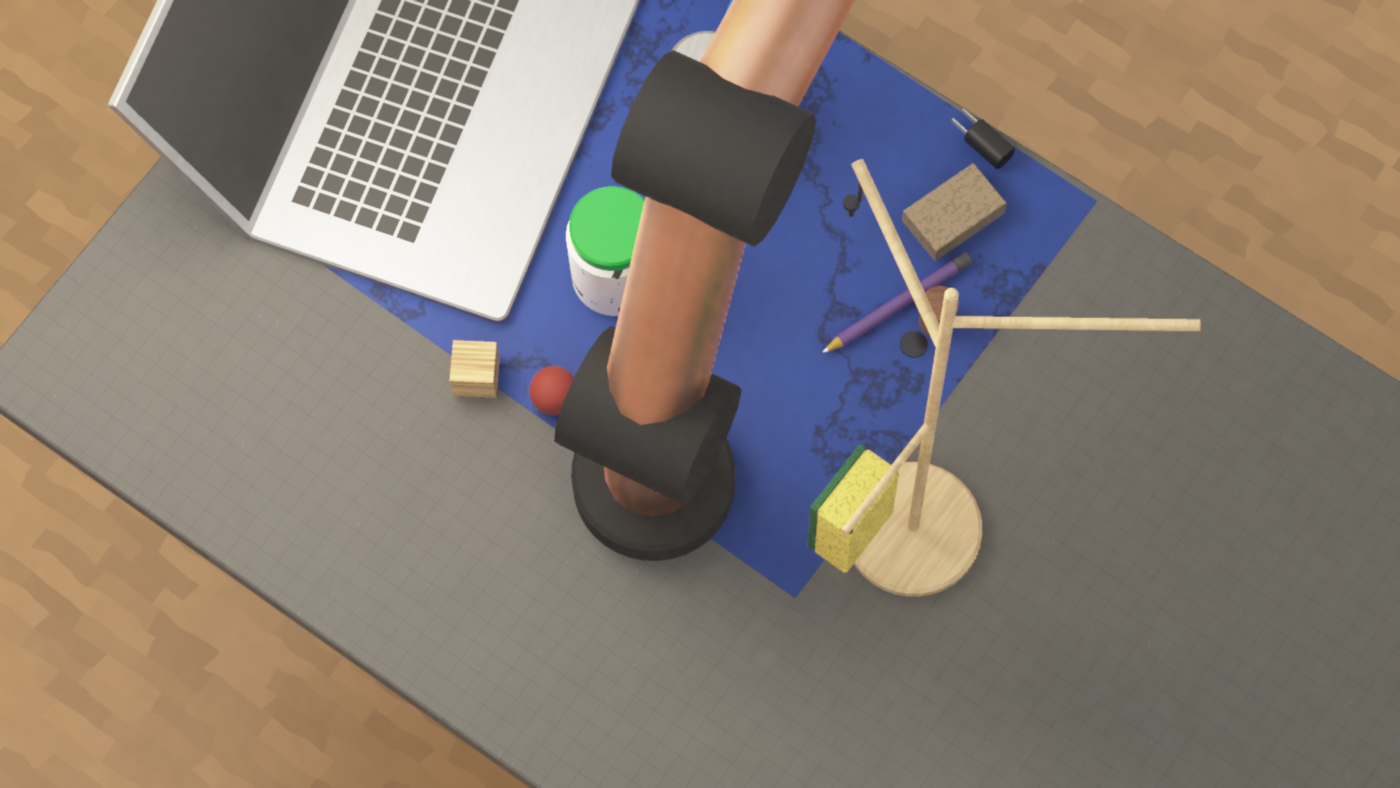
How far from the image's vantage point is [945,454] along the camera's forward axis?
2.54 meters

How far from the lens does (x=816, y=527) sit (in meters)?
2.29

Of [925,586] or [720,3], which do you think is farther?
[720,3]

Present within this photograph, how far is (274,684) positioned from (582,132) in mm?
998

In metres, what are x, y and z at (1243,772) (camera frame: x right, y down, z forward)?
(0.426, 0.297, 2.450)

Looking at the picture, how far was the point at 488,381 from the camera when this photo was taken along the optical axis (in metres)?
2.53

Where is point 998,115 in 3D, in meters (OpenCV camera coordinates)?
(0.345, -0.322, 3.614)

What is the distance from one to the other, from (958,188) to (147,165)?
132.4 centimetres

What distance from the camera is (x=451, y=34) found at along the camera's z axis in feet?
8.75

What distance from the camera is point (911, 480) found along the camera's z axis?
2521 millimetres

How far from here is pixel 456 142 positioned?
2.63m

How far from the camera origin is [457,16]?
2672 millimetres

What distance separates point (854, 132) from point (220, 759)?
114.9cm

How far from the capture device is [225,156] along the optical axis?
8.398 ft

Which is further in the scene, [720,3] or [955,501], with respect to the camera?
[720,3]

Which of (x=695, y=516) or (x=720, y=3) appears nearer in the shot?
(x=695, y=516)
